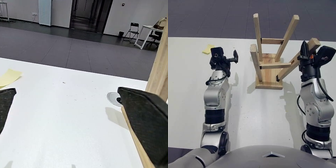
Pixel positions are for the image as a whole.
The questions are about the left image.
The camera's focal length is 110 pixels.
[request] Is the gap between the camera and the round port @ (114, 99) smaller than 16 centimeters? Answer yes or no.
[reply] no
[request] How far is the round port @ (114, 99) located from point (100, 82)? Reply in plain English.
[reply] I'd say 8.7 centimeters.
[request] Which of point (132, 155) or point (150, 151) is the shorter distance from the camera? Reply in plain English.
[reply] That would be point (150, 151).
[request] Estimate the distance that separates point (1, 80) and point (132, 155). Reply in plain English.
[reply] That's roughly 34.7 centimeters.
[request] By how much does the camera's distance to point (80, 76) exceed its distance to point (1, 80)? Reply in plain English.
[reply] 11.7 centimeters behind.
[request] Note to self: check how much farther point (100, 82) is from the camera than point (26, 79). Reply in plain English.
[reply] My estimate is 7.6 centimeters.
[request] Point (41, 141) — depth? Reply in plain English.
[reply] The depth is 17.3 centimeters.
